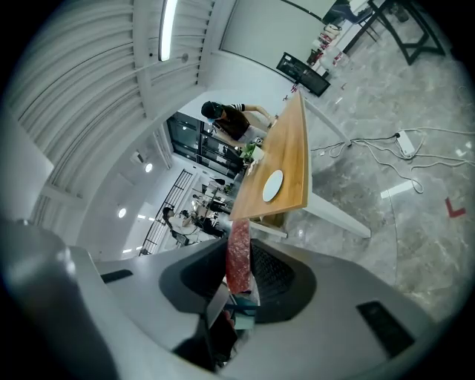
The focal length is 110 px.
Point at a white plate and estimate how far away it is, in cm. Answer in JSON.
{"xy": [274, 182], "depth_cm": 50.9}
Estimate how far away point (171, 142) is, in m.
6.261
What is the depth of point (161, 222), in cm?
611.2
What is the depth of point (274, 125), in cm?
102.8
